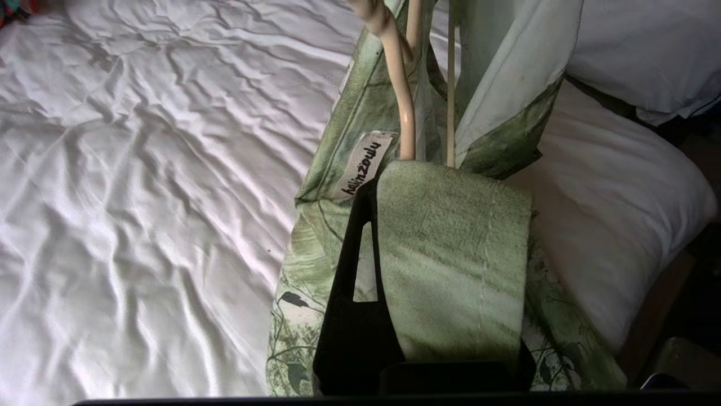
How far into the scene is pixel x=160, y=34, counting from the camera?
60.4 cm
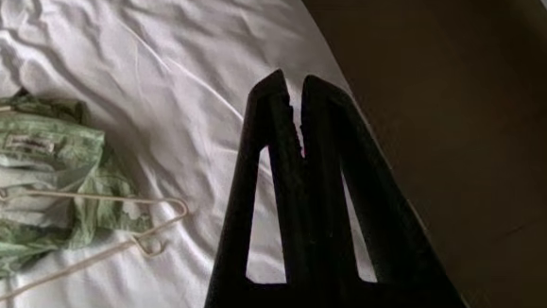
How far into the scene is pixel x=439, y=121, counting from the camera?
138.1 cm
